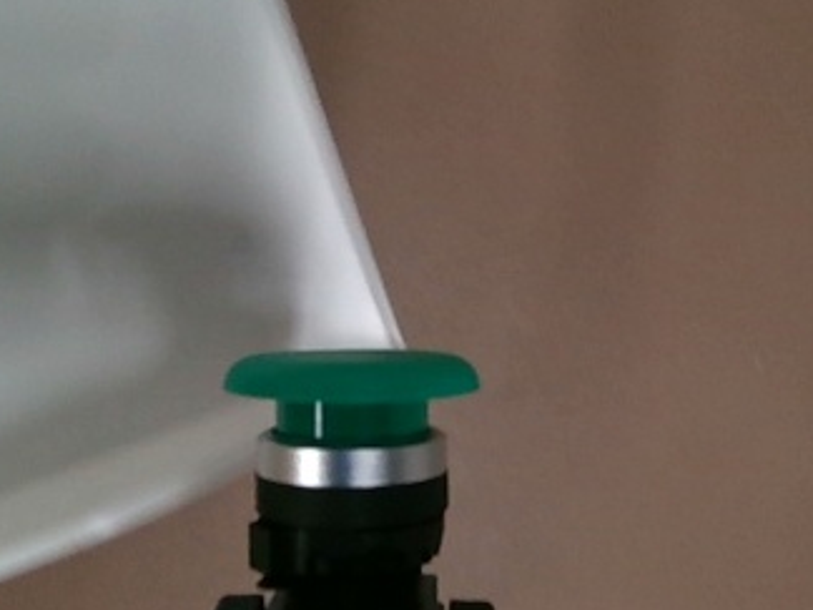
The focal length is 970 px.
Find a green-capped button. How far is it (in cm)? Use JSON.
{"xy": [345, 397], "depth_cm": 13.9}
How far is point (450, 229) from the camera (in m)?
0.35
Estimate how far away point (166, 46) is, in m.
0.28
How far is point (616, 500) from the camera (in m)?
0.38
